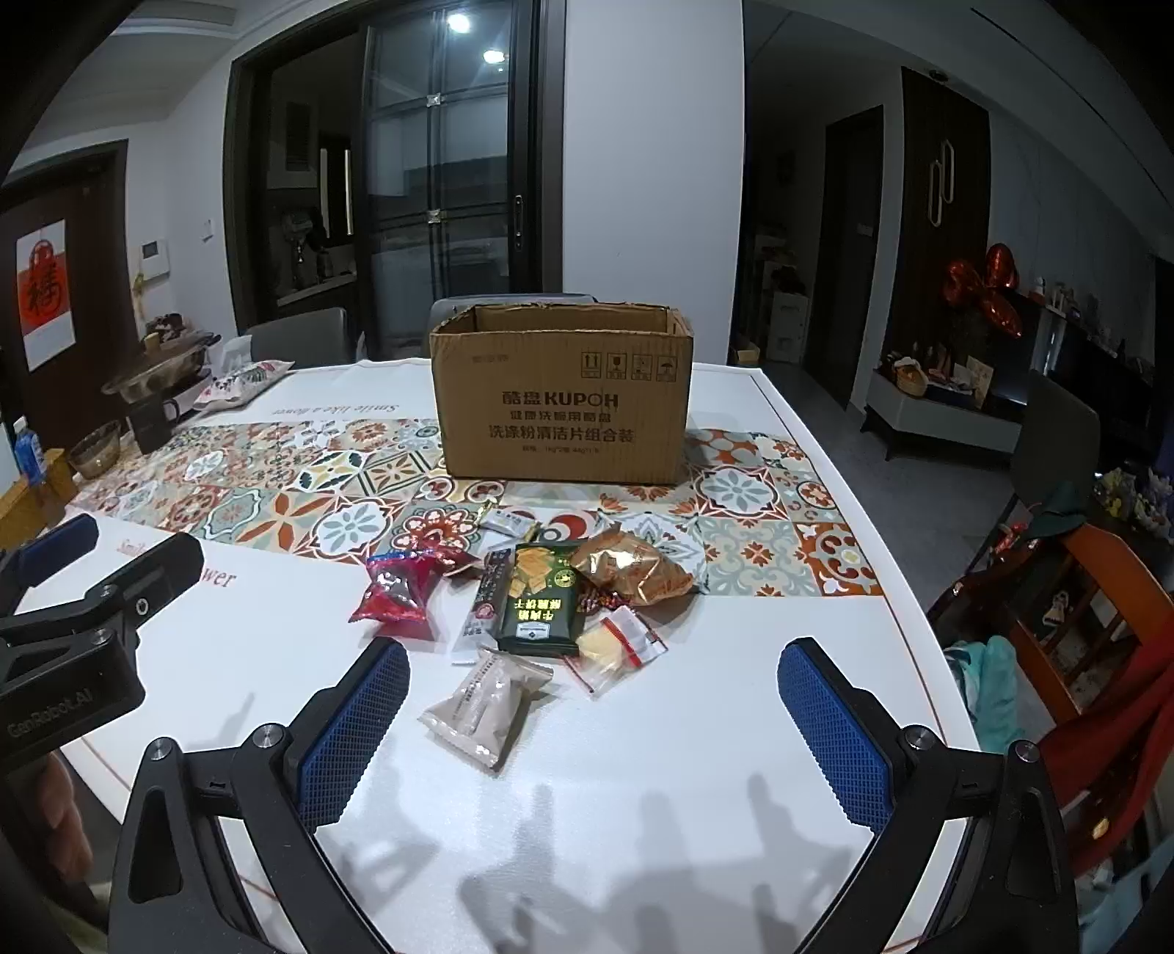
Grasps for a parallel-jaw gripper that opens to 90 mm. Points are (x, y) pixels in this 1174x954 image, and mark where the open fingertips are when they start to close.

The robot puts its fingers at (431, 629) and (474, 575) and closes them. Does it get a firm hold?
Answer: No

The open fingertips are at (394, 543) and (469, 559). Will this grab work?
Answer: No

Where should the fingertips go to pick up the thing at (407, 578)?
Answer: [[359, 587], [462, 586]]

